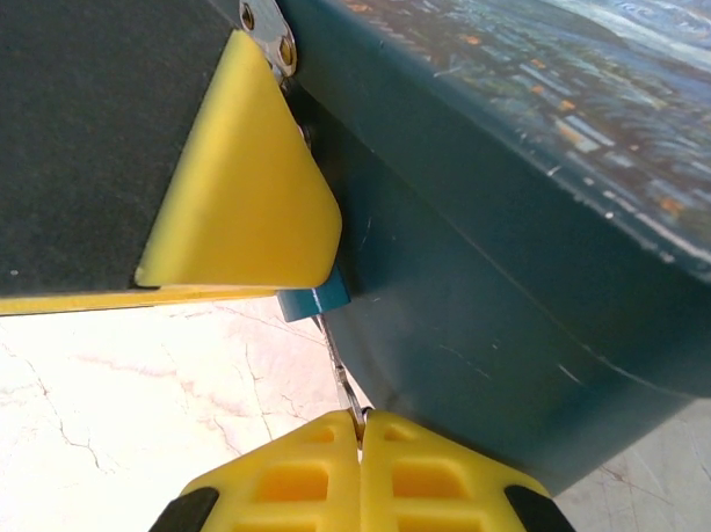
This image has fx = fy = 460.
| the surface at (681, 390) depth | 0.047 m |
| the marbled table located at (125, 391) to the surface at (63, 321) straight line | 0.062 m |
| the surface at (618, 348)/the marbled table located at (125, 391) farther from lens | the marbled table located at (125, 391) |
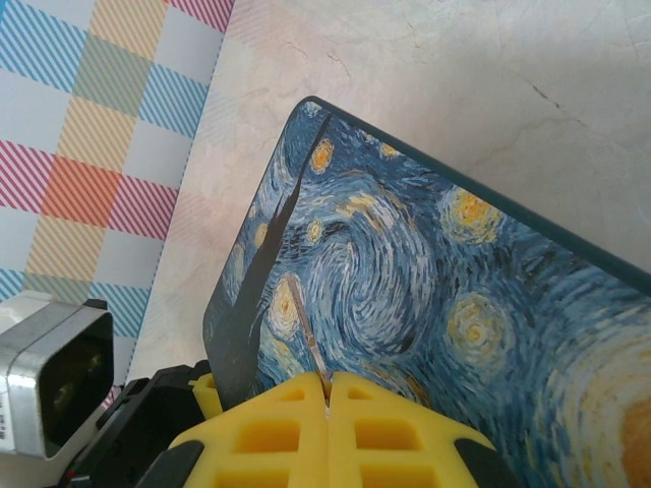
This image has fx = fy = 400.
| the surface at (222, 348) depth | 0.175 m |
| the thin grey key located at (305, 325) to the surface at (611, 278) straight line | 0.085 m |
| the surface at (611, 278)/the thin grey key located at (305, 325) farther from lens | the thin grey key located at (305, 325) |
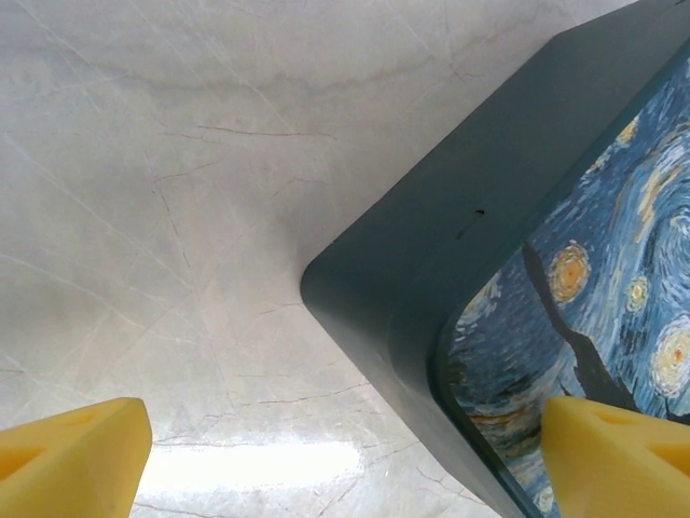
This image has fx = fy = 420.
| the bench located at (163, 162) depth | 0.122 m |
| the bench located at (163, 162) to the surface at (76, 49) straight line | 0.035 m |
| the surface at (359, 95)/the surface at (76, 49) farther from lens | the surface at (359, 95) |
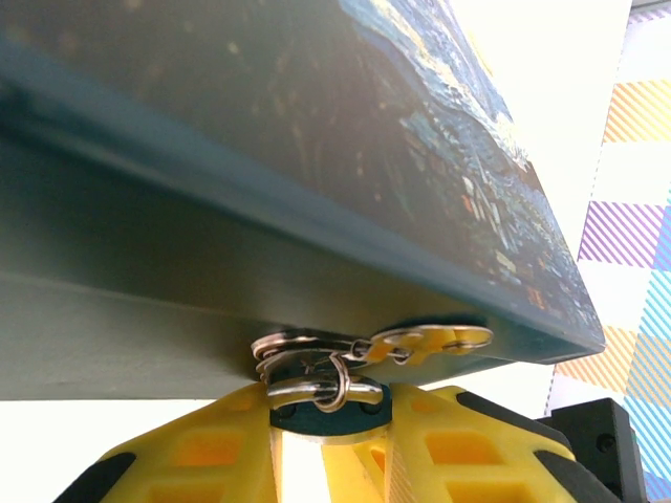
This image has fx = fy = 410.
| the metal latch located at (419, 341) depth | 0.066 m |
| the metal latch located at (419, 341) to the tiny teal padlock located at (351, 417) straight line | 0.024 m |
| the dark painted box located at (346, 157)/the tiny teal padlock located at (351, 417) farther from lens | the tiny teal padlock |
